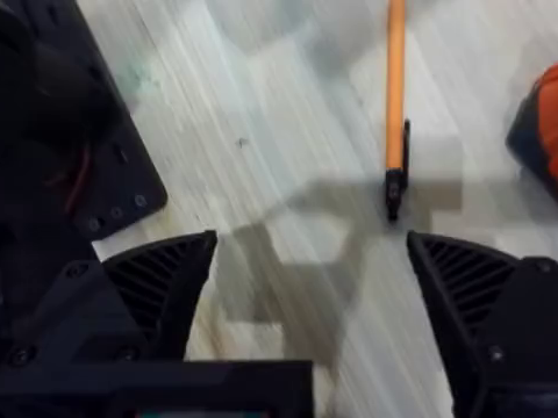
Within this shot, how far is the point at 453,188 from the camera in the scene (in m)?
0.263

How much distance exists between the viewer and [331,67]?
27.7 centimetres

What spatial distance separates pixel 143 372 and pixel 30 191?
0.799 ft

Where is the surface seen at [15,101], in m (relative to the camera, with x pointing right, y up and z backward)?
(-0.133, 0.055, -0.223)

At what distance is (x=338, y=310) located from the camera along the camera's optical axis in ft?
0.938

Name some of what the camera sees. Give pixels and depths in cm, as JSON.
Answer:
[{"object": "orange pen", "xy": [396, 99], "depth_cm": 26.1}]

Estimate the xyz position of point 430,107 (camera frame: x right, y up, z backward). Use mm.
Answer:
(96, 65, -264)

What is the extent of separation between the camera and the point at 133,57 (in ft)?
1.022

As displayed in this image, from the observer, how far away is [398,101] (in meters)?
0.261

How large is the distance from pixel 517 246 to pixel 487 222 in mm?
23

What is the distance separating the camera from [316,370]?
0.293 meters

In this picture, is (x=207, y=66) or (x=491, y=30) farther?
(x=207, y=66)

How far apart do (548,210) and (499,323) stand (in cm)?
15.6

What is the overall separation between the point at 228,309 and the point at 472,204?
0.589 feet

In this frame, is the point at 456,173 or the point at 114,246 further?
the point at 114,246

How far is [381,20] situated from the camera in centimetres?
26.8

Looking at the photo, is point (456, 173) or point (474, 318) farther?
point (456, 173)

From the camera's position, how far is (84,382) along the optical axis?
122mm
